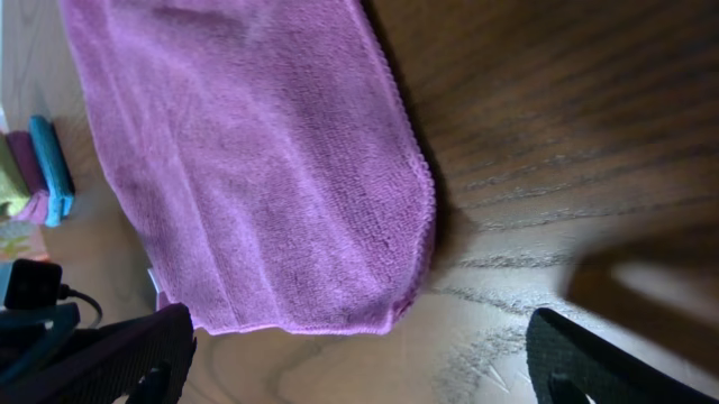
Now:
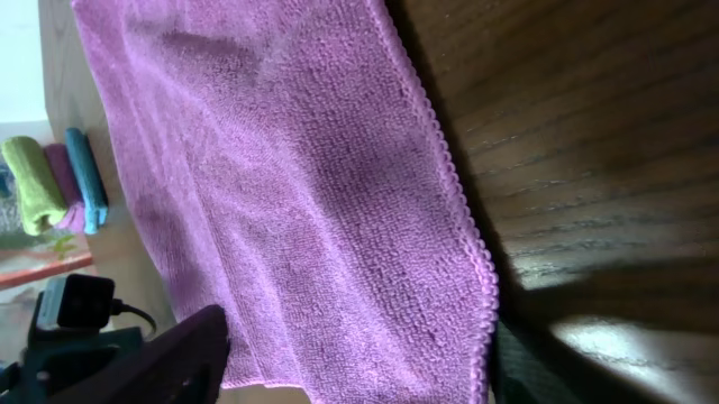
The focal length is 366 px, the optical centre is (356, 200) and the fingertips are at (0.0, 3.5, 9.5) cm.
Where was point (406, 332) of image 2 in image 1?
[366, 242]
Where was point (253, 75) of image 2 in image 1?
[241, 39]
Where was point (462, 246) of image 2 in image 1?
[407, 160]
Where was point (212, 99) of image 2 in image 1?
[202, 61]
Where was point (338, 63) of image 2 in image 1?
[314, 26]
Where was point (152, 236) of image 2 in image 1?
[133, 203]
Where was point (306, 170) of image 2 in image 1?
[286, 112]
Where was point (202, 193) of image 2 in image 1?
[185, 156]
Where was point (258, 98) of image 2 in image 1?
[248, 55]
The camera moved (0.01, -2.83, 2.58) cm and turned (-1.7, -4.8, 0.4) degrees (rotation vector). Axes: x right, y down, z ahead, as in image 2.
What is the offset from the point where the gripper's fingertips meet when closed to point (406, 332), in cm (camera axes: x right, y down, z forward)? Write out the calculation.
Match in image 1: (366, 242)
Lens distortion: small
Without the rotation = (366, 242) rotated by (1.7, 4.8, -0.4) degrees = (397, 231)
Parallax in y = 231 - 332 = -101 px
Pixels from centre = 231 - 200 = 31 px
Depth = (focal length * move down - pixels from centre * move ahead) / parallax = (366 * (-2.83) - 31 * 2.58) / (-101) = (-1035.78 - 79.98) / (-101) = -1115.76 / (-101) = 11.0 cm
Right of the camera = (x - centre x) * depth / focal length = (406 - 356) * 11.0 / 366 = 1.5 cm
Down from the camera = (y - centre y) * depth / focal length = (332 - 200) * 11.0 / 366 = 4.0 cm
From the fingertips = (right, down, depth) - fingertips = (1.5, 4.0, 11.0) - (0.0, 3.5, 9.5) = (1.5, 0.5, 1.5) cm
Would the fingertips close on that exact spot? maybe
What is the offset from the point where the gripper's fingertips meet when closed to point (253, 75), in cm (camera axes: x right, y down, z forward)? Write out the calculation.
Match in image 1: (241, 39)
Lens distortion: small
Without the rotation = (241, 39) rotated by (1.7, 4.8, -0.4) degrees = (271, 30)
Parallax in y = 30 - 75 = -45 px
Pixels from centre = 30 - 200 = -170 px
Depth = (focal length * move down - pixels from centre * move ahead) / parallax = (366 * (-2.83) - (-170) * 2.58) / (-45) = (-1035.78 - (-438.6)) / (-45) = -597.18 / (-45) = 13.3 cm
Right of the camera = (x - centre x) * depth / focal length = (253 - 356) * 13.3 / 366 = -3.7 cm
Down from the camera = (y - centre y) * depth / focal length = (75 - 200) * 13.3 / 366 = -4.5 cm
From the fingertips = (right, down, depth) - fingertips = (-3.7, -4.5, 13.3) - (0.0, 3.5, 9.5) = (-3.7, -8.0, 3.8) cm
Would the fingertips close on that exact spot? no
